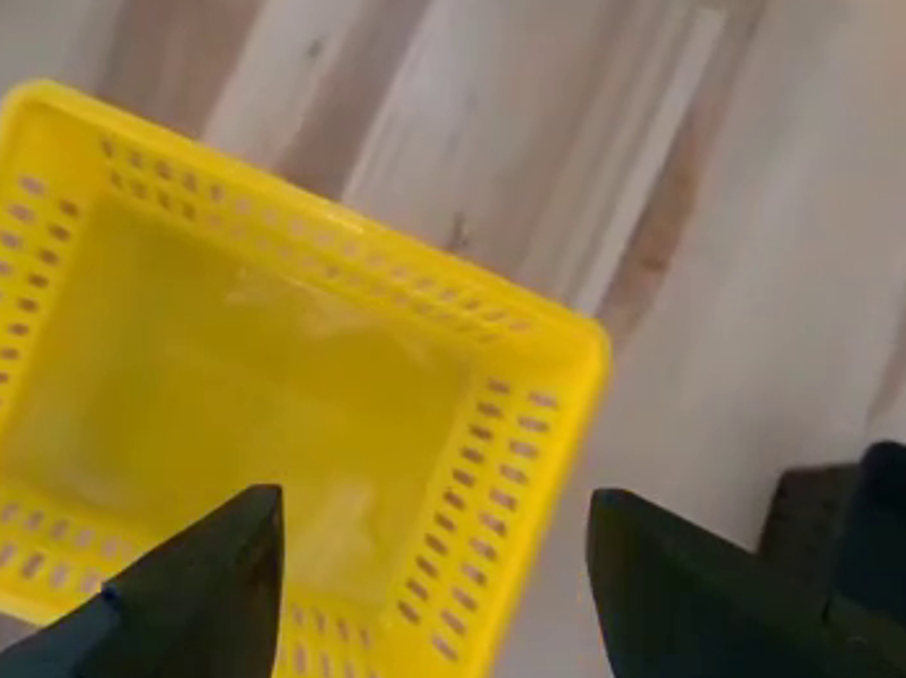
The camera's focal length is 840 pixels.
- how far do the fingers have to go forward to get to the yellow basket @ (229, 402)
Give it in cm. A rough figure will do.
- 13 cm
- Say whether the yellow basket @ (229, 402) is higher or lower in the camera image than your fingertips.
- higher
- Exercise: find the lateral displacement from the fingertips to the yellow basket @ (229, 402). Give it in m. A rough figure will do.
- 0.05 m to the left
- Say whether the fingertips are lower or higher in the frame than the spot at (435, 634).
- higher
